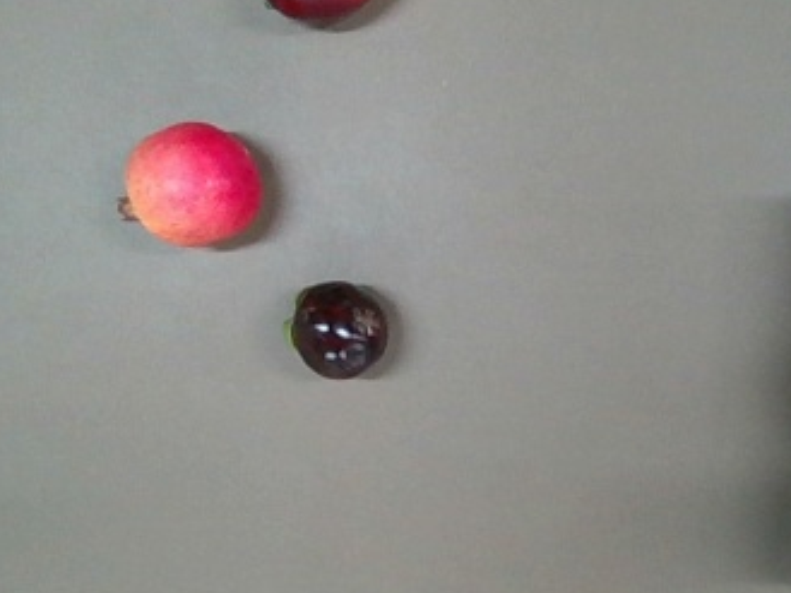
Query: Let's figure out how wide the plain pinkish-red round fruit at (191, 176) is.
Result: about 7.8cm
